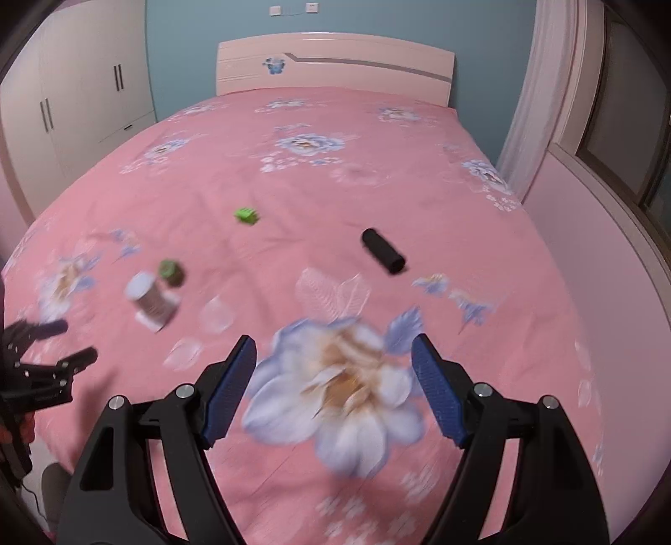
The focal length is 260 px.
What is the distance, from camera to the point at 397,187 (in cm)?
56.7

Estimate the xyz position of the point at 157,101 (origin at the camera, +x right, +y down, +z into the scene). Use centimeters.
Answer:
(-174.9, -173.4, 167.4)

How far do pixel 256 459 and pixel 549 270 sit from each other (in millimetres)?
613

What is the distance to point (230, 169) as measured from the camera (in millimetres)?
609

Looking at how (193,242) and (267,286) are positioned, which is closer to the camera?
(267,286)

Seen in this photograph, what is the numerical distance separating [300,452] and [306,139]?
835mm

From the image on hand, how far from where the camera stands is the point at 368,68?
53.09 inches

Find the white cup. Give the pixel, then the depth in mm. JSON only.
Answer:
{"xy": [153, 303], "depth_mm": 285}

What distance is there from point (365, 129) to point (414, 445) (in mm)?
989

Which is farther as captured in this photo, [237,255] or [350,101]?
[350,101]

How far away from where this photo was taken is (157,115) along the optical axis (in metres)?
1.792

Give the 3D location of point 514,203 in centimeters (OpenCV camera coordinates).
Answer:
(53.5, -20.9, 59.7)

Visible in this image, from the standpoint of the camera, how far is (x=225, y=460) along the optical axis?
19.5cm

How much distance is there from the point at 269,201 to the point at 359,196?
0.617 feet

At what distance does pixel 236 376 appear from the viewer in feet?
0.293

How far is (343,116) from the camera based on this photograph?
1002mm

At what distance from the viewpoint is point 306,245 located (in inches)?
16.40

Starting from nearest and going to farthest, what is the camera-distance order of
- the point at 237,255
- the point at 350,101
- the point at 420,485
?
the point at 420,485, the point at 237,255, the point at 350,101
